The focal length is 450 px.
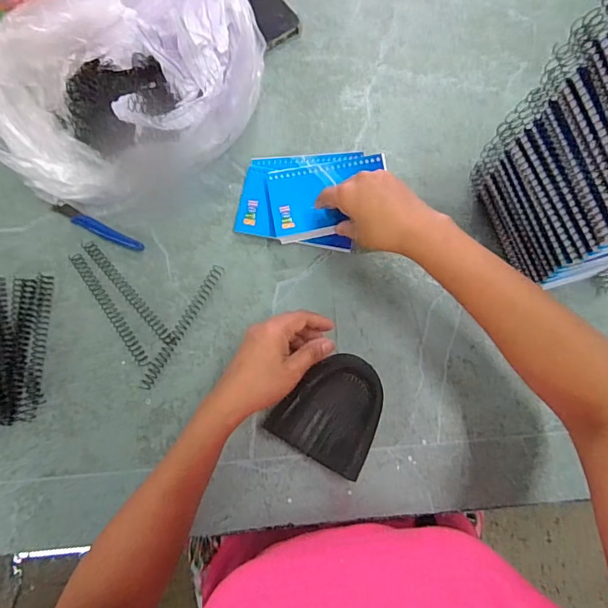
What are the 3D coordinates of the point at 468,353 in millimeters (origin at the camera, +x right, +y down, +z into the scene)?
(175, 52, 471)

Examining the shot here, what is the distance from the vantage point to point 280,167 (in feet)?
1.69

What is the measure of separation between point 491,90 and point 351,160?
0.21 meters

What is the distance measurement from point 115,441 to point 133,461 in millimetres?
28

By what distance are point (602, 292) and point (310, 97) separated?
40.5 cm

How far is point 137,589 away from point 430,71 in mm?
624

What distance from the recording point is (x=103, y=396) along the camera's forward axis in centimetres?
47.3

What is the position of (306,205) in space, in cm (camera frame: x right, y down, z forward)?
(0.2, -10.7, 49.0)

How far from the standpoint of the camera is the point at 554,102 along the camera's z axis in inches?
14.56

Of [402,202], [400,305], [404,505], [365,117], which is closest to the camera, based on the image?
[402,202]

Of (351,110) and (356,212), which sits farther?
(351,110)

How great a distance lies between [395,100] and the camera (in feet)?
1.81

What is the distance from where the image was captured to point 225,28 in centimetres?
45.8

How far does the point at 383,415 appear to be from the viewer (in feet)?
1.50

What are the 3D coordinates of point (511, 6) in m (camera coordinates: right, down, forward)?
(0.273, -0.391, 0.591)

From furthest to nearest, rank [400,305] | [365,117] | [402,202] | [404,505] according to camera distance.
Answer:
[365,117] > [400,305] > [404,505] > [402,202]

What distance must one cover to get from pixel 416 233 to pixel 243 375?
19.1 centimetres

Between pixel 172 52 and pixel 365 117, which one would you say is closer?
pixel 172 52

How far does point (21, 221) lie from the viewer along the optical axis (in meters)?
0.53

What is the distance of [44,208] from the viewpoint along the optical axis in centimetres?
52.7

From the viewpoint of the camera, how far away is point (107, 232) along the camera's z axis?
20.27 inches

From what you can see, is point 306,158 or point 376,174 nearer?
point 376,174

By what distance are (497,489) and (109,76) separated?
2.016 ft
